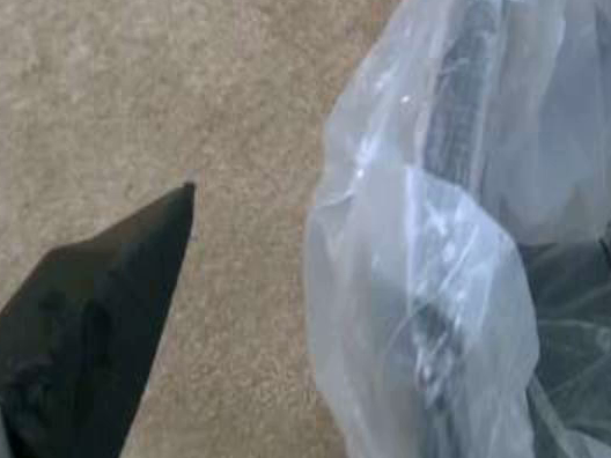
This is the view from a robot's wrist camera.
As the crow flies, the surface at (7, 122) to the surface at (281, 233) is 186 millimetres.
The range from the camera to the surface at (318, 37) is 375 millimetres.
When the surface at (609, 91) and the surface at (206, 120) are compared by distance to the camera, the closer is the surface at (609, 91).
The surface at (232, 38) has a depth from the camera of 378 millimetres.
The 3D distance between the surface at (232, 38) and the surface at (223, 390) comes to 171 millimetres.
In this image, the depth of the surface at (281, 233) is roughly 349 millimetres.
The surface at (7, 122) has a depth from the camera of 380 millimetres.
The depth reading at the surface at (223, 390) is 332 millimetres.
